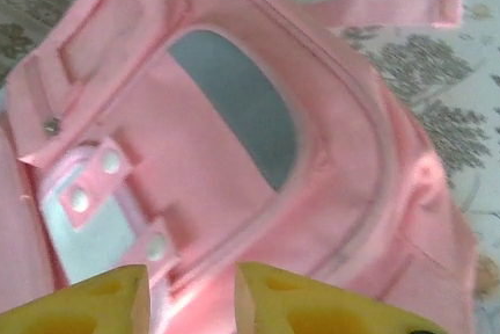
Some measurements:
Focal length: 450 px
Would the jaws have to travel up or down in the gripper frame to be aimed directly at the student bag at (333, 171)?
down

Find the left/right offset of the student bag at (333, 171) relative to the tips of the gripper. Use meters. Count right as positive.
0.065

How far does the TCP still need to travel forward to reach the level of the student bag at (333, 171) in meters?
0.101

